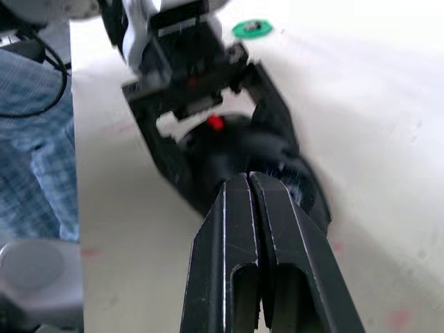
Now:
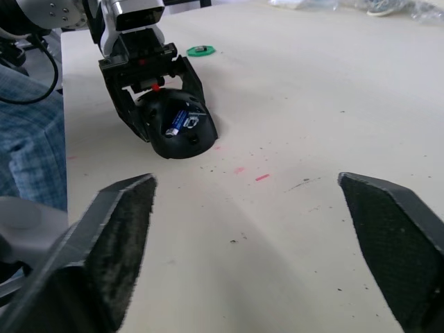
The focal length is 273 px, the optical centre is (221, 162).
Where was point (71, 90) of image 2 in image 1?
[84, 100]
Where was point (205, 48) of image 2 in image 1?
[258, 24]
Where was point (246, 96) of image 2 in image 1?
[345, 119]
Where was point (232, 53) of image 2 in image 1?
[299, 31]
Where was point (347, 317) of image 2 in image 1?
out of view
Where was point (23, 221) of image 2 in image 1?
[42, 270]
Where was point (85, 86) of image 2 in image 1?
[103, 93]
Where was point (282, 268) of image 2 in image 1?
out of view
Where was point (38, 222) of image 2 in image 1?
[61, 268]
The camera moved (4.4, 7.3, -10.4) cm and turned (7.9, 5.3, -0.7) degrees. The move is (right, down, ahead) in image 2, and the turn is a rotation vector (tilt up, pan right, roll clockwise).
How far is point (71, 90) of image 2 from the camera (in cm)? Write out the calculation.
Same point in image 1: (84, 100)
Lens distortion: small
Corrected for the turn = (84, 100) rotated by (-7.9, -5.3, 0.7) degrees = (55, 135)
Shift in y = 135 - 90 = 45 px
Pixels from centre = 135 - 162 = -27 px
Depth = (focal length × move down - pixels from centre × move ahead) / shift = (273 × 7.3 - (-27) × (-10.4)) / 45 = (1992.9 - 280.8) / 45 = 1712.1 / 45 = 38.0 cm
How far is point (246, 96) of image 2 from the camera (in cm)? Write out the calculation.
Same point in image 1: (345, 119)
Lens distortion: small
Corrected for the turn = (345, 119) rotated by (-7.9, -5.3, 0.7) degrees = (315, 159)
Shift in x = 315 - 246 = 69 px
Pixels from centre = 315 - 221 = 94 px
Depth = (focal length × move right - pixels from centre × move ahead) / shift = (273 × 4.4 - 94 × (-10.4)) / 69 = (1201.2 - (-977.6)) / 69 = 2178.8 / 69 = 31.6 cm
